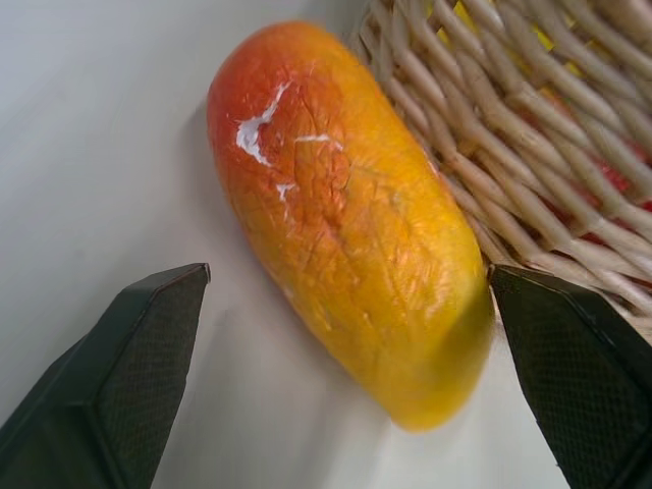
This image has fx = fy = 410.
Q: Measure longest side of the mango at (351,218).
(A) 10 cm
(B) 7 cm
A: (A) 10 cm
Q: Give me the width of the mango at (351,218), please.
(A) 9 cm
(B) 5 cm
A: (B) 5 cm
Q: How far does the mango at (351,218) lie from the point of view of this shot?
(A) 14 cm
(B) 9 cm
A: (B) 9 cm
